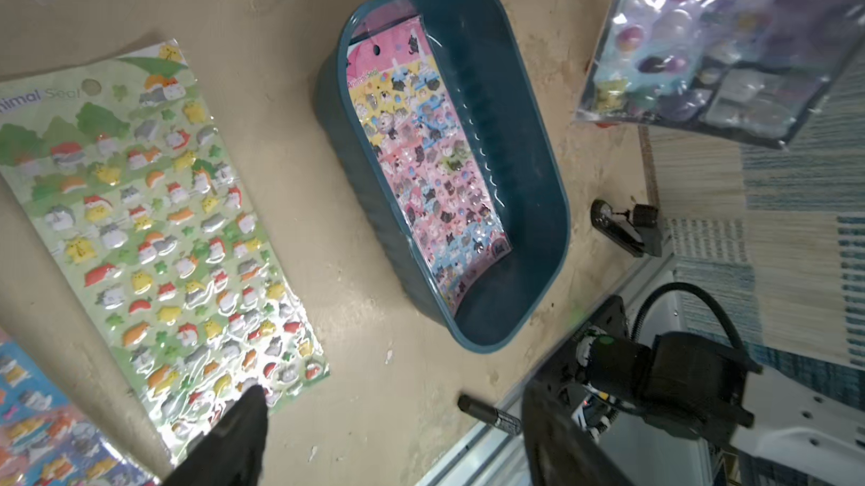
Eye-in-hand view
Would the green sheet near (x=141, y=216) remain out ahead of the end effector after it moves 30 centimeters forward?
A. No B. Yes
A. No
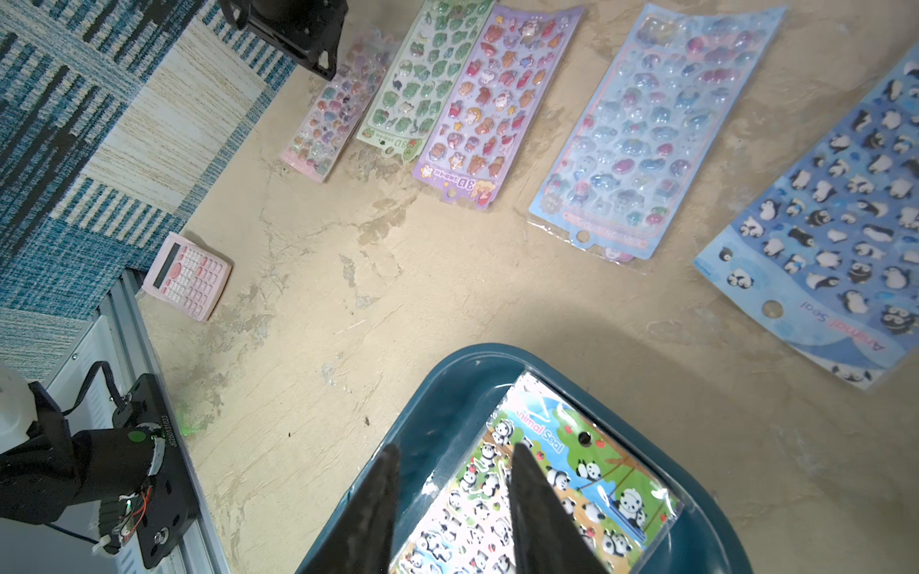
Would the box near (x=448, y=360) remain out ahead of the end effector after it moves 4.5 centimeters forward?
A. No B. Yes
B. Yes
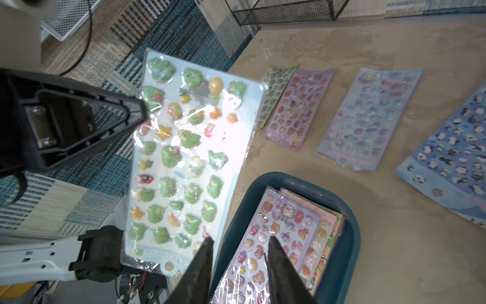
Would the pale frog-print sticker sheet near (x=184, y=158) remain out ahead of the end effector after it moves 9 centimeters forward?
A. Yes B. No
B. No
